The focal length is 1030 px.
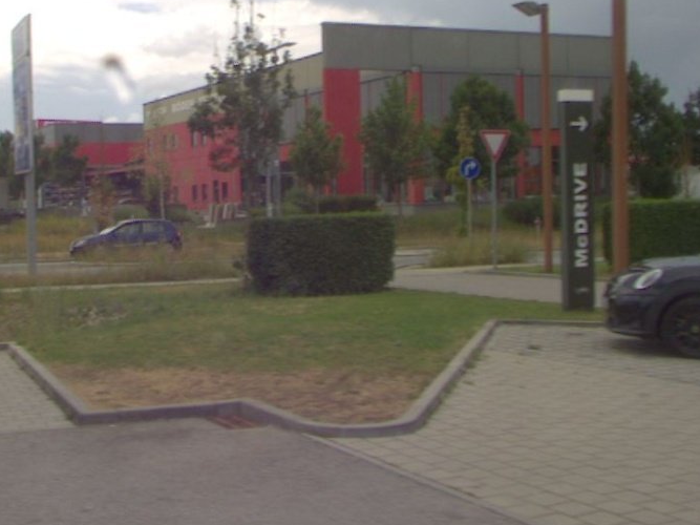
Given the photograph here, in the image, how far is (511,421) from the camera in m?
7.75

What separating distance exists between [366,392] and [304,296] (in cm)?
991

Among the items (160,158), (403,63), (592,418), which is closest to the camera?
(592,418)

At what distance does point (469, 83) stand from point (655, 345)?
155ft

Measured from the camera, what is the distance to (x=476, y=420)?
7.84m

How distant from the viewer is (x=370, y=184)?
6933 centimetres

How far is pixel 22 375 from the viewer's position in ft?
33.0

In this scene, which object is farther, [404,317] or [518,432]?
[404,317]

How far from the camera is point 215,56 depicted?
18167 mm

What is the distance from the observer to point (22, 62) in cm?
2405

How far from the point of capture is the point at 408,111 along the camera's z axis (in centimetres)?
5405

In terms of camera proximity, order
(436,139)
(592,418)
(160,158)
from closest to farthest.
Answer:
(592,418)
(160,158)
(436,139)

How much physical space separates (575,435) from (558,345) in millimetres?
4700

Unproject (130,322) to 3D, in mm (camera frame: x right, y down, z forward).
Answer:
(-3162, 832, 14502)

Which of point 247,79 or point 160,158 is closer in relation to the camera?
point 247,79

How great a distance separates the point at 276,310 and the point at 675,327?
6533 millimetres

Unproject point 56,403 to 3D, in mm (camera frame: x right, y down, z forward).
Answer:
(-2508, 1163, 8551)

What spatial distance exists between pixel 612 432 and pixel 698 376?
9.07ft

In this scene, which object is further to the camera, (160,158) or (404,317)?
(160,158)

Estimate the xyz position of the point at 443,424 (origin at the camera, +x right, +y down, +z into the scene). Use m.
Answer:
(0.64, 1.12, 7.65)

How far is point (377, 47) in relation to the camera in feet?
209

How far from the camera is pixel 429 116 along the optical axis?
65963mm

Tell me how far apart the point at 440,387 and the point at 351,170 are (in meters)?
54.7
